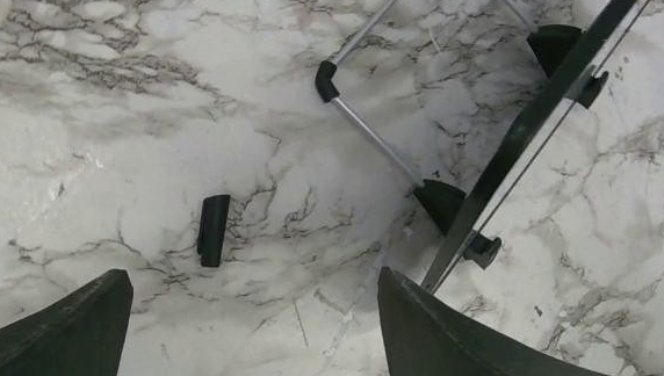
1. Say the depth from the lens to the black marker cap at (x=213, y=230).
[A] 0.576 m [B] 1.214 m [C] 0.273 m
[C]
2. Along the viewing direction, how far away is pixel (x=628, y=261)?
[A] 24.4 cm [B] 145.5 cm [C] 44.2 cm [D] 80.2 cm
[C]
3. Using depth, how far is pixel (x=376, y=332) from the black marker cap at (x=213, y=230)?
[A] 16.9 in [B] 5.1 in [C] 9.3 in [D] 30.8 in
[B]
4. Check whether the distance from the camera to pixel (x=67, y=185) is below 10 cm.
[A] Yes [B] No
[B]
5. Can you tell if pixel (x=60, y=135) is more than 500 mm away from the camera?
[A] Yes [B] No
[B]
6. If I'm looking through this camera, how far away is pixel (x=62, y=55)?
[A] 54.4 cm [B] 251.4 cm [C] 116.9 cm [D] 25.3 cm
[D]
